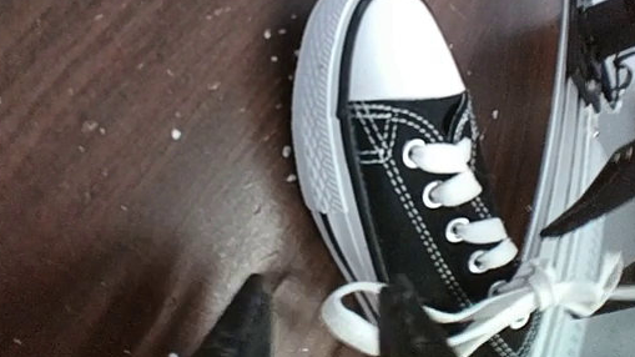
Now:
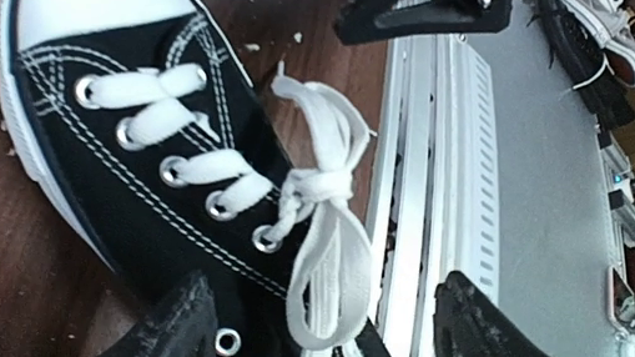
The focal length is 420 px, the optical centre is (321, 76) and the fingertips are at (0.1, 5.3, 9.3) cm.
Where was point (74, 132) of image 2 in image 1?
[392, 185]
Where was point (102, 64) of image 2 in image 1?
[427, 132]
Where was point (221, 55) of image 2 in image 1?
[476, 131]
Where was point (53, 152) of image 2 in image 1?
[365, 196]
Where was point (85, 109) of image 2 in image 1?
[406, 166]
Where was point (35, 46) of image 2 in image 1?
[373, 102]
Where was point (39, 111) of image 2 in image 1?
[362, 159]
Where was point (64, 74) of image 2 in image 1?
[396, 133]
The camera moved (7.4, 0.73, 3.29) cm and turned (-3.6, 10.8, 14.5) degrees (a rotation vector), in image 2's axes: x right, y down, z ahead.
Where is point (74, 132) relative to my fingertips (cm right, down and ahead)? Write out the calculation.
Same point in image 1: (392, 185)
Lens distortion: too large to triangulate
Estimated depth ~ 10.3 cm
Right of the camera ~ -6.9 cm
Down from the camera ~ 1.6 cm
From the fingertips = (right, down, depth) - fingertips = (-6.9, 1.6, 10.3) - (0.1, 5.3, 9.3) = (-7.0, -3.7, 1.0) cm
Between the fingers? no
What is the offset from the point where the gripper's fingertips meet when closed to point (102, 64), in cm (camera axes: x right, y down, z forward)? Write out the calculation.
Same point in image 1: (427, 132)
Lens distortion: too large to triangulate
Estimated depth ~ 11.1 cm
Right of the camera ~ -6.4 cm
Down from the camera ~ -0.4 cm
From the fingertips = (right, down, depth) - fingertips = (-6.4, -0.4, 11.1) - (0.1, 5.3, 9.3) = (-6.5, -5.7, 1.8) cm
Between the fingers? no
